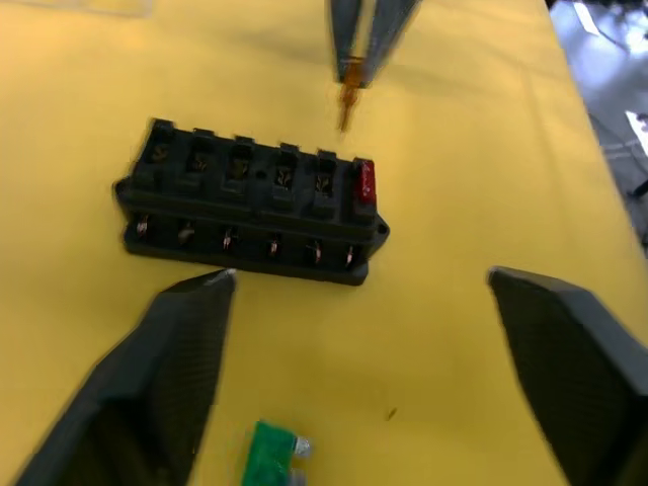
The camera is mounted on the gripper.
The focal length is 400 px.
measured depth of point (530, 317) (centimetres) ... 8.2
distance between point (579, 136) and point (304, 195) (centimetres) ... 21.1
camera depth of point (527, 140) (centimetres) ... 24.3
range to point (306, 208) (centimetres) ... 14.4
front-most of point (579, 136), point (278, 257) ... point (278, 257)
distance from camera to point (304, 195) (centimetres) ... 14.7
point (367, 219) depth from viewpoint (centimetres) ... 14.3
